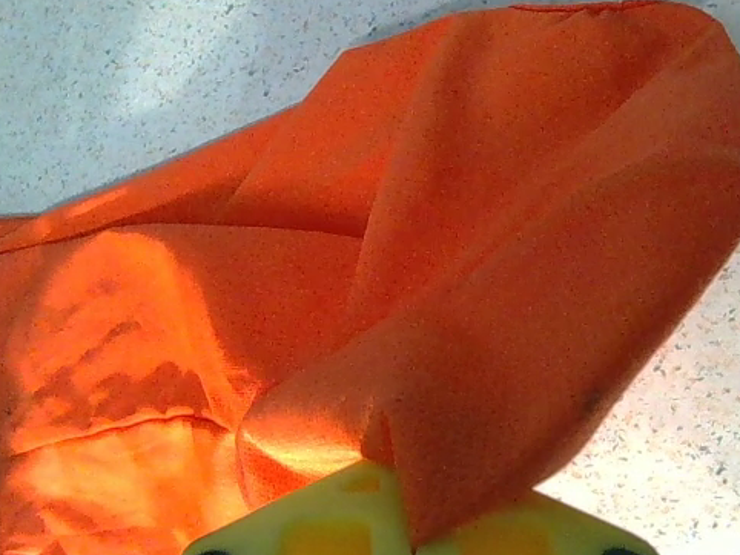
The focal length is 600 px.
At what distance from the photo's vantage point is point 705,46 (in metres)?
0.216

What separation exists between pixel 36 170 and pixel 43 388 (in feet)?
0.521

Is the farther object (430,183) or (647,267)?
(430,183)

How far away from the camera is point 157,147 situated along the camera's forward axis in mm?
387

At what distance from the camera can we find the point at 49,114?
0.441m

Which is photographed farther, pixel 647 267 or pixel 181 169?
pixel 181 169

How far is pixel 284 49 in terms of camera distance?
33.5 centimetres

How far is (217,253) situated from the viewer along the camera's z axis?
1.071 feet

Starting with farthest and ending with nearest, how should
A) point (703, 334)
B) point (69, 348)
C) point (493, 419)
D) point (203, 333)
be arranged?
1. point (69, 348)
2. point (203, 333)
3. point (703, 334)
4. point (493, 419)

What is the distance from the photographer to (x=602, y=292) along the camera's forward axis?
124 mm

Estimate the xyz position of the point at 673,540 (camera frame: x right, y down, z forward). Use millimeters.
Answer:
(124, 108, 239)

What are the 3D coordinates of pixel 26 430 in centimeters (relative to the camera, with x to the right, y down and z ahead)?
(-23.3, 10.4, 42.2)

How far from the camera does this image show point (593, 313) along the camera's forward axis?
119 mm

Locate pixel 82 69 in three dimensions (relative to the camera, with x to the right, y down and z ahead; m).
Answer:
(-0.199, -0.145, 0.423)

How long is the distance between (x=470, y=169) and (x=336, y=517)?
196mm

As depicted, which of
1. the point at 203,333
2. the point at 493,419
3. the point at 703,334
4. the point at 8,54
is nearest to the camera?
the point at 493,419

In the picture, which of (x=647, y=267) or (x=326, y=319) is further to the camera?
(x=326, y=319)

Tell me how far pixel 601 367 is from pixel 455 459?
0.129 feet

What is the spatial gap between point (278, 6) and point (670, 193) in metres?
0.260

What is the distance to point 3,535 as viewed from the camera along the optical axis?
0.441 m

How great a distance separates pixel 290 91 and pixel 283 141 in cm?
3.3

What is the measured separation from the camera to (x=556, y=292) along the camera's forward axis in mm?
124

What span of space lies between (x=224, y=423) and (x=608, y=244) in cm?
26.2
